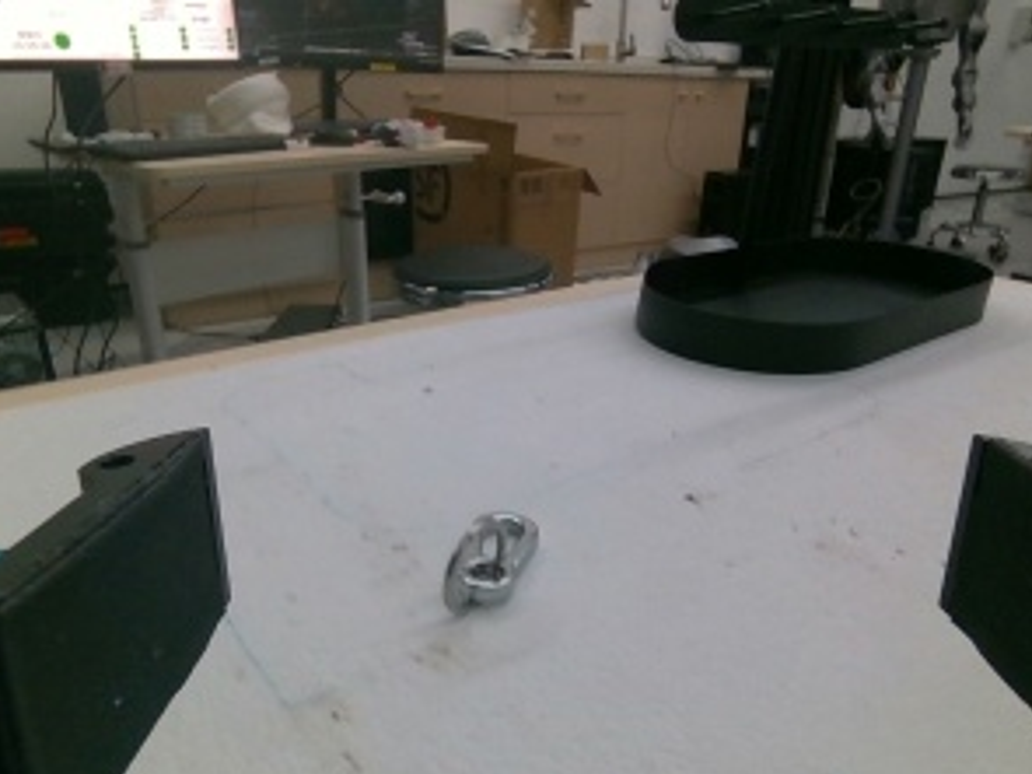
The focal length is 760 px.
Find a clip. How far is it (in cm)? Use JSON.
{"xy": [491, 558], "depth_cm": 25.1}
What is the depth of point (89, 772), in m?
0.062
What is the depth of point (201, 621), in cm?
8.6
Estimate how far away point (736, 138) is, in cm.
340.8
